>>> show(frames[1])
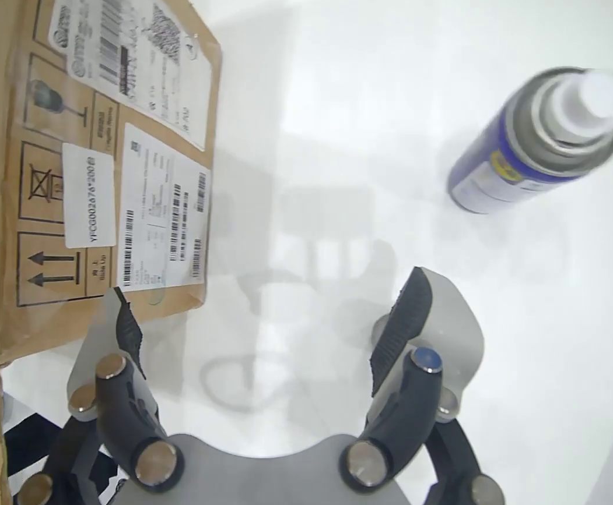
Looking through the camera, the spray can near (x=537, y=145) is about 11 cm away.
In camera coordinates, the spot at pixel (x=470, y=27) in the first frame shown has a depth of 20 cm.
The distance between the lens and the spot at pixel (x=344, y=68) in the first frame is 22 cm.
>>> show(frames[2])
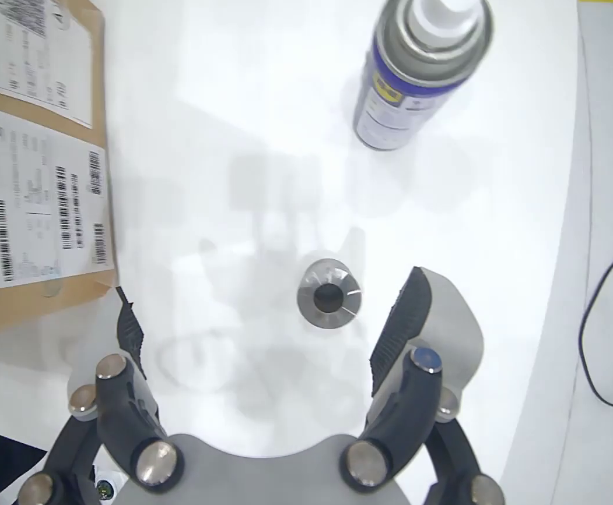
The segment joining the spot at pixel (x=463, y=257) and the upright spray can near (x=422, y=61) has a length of 15 cm.
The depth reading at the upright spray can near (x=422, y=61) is 10 cm.
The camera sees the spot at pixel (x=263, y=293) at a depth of 23 cm.
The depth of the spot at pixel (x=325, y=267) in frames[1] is 23 cm.
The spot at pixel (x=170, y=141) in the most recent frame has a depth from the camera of 22 cm.
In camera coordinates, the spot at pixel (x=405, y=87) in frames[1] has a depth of 21 cm.
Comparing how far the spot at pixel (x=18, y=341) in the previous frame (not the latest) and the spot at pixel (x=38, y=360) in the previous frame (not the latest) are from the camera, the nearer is the spot at pixel (x=18, y=341) in the previous frame (not the latest).
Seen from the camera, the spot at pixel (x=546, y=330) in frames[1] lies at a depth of 20 cm.
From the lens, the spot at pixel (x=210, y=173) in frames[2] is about 22 cm away.
